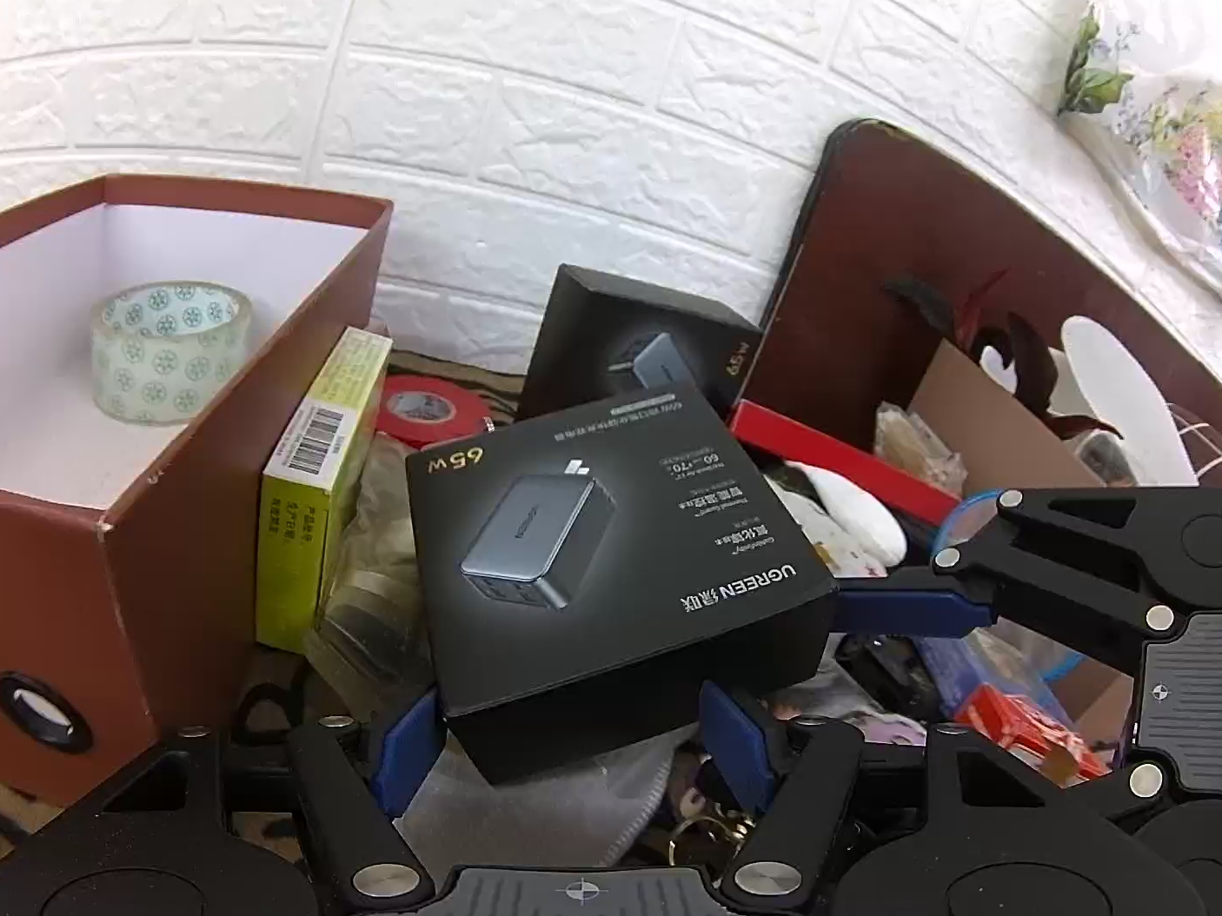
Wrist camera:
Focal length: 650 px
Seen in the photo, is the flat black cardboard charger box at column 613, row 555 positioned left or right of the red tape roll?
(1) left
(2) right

(2) right

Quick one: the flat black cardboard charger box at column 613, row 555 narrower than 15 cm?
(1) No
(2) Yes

(2) Yes

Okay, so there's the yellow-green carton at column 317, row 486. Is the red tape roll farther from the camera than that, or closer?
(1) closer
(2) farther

(2) farther

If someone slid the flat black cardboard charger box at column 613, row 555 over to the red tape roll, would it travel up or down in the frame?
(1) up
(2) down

(1) up

